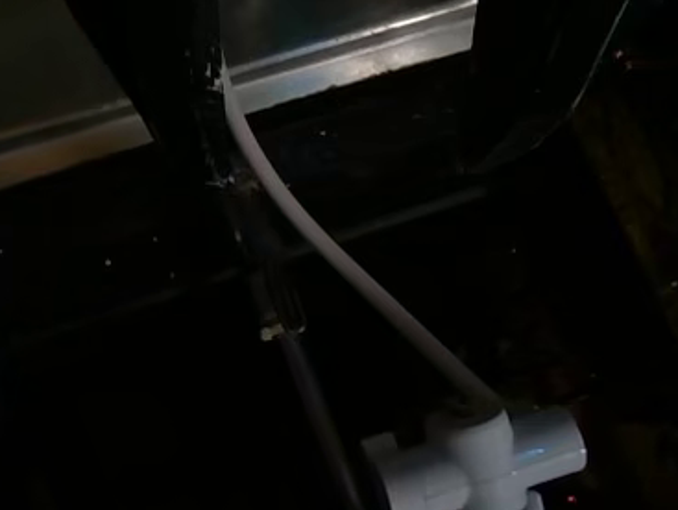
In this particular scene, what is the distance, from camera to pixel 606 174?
51.3 cm

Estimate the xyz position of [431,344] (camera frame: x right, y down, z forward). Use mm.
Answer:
(45, 45, 372)

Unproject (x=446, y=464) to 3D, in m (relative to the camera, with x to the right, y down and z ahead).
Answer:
(0.039, 0.078, 0.276)

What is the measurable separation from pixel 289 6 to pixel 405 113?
0.11m

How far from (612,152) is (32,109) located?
376mm

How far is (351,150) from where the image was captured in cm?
51.3

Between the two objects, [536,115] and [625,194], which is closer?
[536,115]

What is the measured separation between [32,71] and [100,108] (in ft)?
0.14

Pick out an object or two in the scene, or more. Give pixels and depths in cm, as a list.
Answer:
- tap fitting (475,481): 27.6 cm

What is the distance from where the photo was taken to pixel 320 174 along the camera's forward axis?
1.707 feet

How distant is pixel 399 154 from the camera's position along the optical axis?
0.54 m

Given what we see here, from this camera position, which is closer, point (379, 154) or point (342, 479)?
point (342, 479)

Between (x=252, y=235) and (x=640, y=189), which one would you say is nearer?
(x=252, y=235)

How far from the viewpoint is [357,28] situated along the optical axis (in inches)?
17.41

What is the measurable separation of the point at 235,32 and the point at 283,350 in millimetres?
190

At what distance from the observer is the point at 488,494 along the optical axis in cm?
27.7

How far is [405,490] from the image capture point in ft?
0.89

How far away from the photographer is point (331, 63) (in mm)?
443
